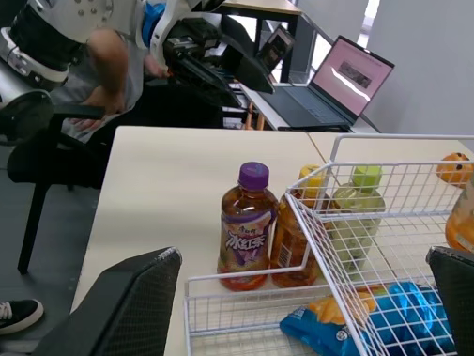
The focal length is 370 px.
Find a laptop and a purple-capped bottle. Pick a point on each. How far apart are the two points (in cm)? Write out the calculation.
Laptop: pixel (351, 74), depth ~ 118.0 cm
Purple-capped bottle: pixel (250, 206), depth ~ 36.0 cm
Gap across the image ~ 53.1 cm
Depth gap = 118.0 - 36.0 = 82.0 cm
Total distance = sqrt(gap across the image**2 + depth gap**2) = sqrt(53.1**2 + 82.0**2) = 97.7 cm
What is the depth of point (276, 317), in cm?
39.9
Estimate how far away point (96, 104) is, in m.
1.02
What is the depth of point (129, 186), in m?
0.55
